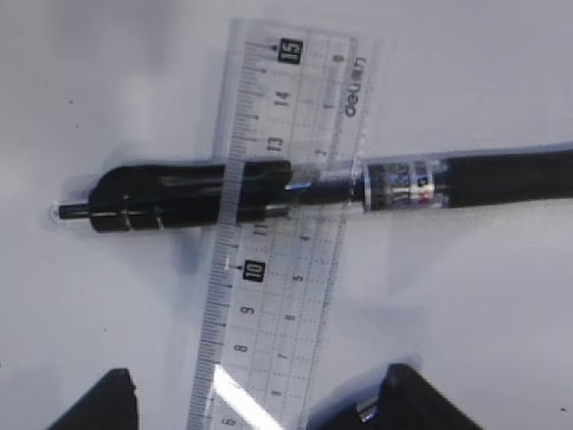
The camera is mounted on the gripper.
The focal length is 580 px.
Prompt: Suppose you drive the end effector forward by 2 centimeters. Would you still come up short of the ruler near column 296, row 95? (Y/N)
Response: Y

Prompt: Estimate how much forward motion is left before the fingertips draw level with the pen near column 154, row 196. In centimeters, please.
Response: 3.3 centimeters

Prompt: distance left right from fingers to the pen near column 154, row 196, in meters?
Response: left 0.023 meters

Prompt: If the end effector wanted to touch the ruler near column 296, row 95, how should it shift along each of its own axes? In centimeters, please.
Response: right 1.1 centimeters / up 5.3 centimeters / forward 3.7 centimeters

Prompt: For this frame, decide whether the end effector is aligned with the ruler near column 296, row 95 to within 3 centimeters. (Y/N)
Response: N

